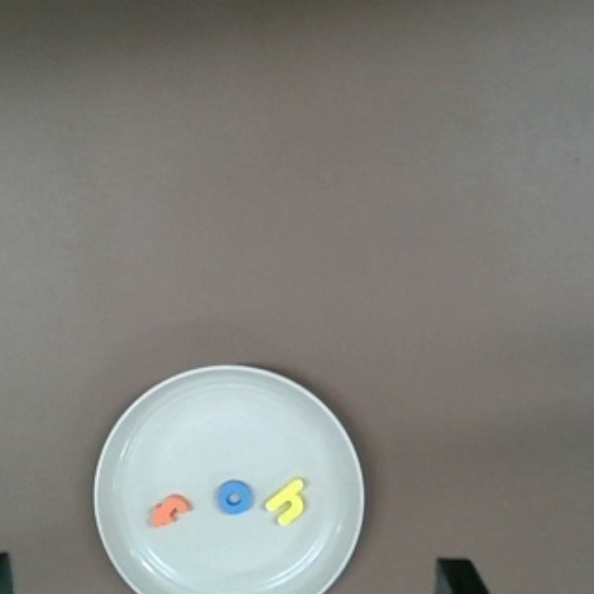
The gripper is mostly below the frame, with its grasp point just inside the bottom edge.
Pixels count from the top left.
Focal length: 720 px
how far in front of the tool tip is the plate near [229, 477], along the approach
Options: 37.2 centimetres | 80.6 centimetres | 17.2 centimetres

37.2 centimetres

Must the end effector translate rightward to align with the plate?
Options: Yes | No

No

